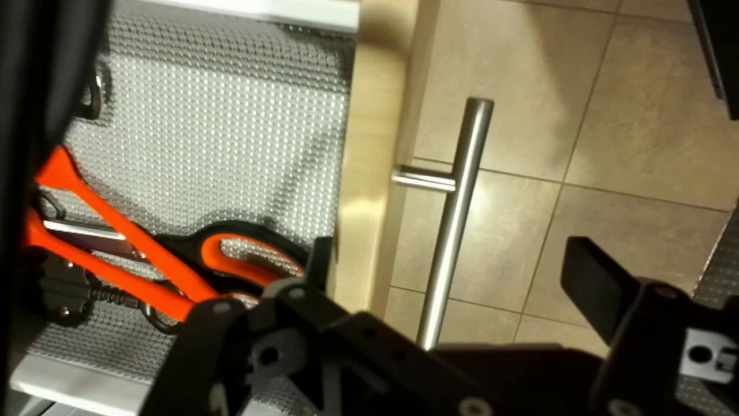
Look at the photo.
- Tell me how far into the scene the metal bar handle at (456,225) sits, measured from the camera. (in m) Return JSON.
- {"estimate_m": 0.197}
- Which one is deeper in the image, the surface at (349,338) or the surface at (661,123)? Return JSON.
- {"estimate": "surface at (661,123)"}
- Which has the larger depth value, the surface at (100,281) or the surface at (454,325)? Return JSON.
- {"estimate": "surface at (454,325)"}
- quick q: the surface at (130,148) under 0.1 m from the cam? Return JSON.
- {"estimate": false}
